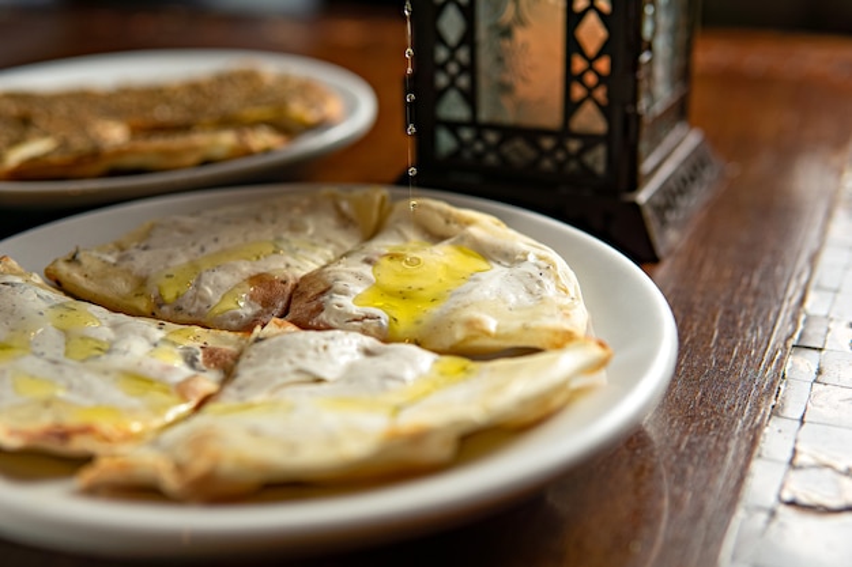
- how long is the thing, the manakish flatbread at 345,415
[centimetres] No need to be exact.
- Maybe 14 cm.
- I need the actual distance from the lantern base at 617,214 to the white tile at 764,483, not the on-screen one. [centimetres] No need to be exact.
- The distance is about 18 cm.
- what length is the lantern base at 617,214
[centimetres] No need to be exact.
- Maybe 12 cm.
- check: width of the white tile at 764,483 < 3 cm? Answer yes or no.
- yes
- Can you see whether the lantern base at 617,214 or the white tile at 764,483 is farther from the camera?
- The lantern base is more distant.
